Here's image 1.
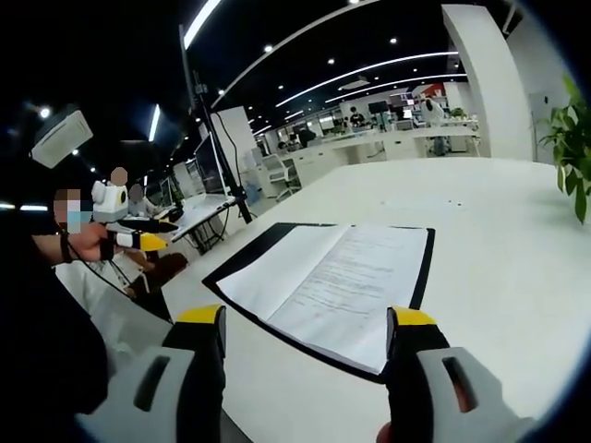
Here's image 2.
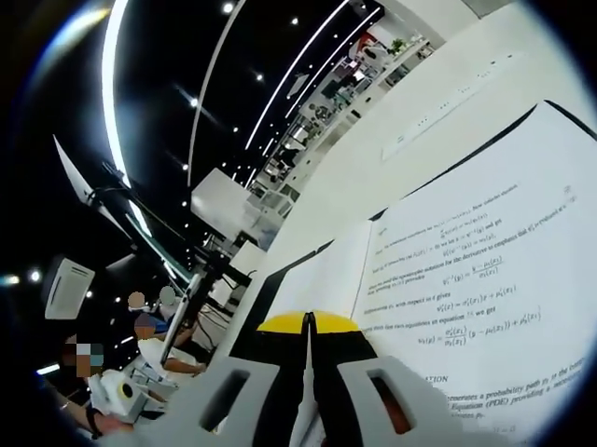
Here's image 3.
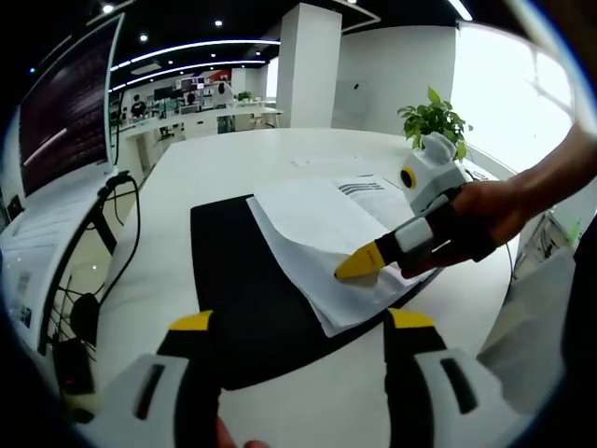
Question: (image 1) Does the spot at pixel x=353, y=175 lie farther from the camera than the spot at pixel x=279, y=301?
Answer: Yes

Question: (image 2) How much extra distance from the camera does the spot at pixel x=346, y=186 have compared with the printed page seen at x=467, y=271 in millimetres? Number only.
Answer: 273

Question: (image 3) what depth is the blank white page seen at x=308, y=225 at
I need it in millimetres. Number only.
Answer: 314

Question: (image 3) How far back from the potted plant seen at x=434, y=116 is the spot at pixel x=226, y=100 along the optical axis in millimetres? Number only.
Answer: 2749

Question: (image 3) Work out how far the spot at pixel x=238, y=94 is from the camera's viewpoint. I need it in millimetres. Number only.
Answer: 4498

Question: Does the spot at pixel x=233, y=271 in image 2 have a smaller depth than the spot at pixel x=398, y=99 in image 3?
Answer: Yes

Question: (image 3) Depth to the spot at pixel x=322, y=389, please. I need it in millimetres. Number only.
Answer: 132

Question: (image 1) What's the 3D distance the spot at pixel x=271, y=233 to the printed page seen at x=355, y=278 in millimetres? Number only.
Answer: 356

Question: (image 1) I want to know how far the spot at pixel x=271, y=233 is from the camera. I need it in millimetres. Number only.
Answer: 603

